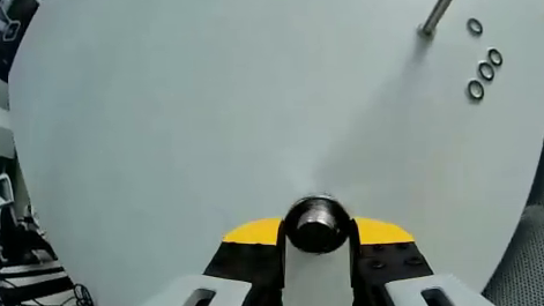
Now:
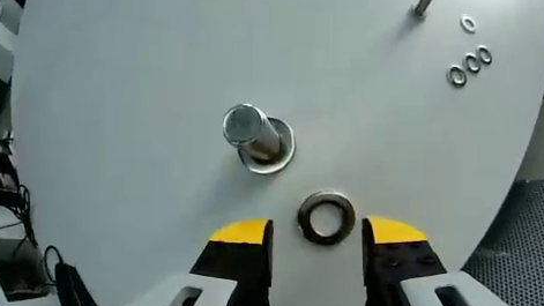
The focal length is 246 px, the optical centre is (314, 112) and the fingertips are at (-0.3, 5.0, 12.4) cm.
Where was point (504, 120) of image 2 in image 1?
[521, 118]
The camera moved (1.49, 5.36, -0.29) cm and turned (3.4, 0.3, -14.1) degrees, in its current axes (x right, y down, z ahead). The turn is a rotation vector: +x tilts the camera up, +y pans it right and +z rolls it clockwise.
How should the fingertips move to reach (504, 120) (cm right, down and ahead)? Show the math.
In image 1: (521, 118)
Lens distortion: too large to triangulate
Estimated depth ≈ 16.8 cm
Right of the camera ≈ 16.6 cm
Down from the camera ≈ 0.7 cm
From the fingertips = (right, down, depth) - fingertips = (16.6, 0.7, 16.8) - (-0.3, 5.0, 12.4) = (16.9, -4.3, 4.4) cm
Would closing now pinch that exact spot? no
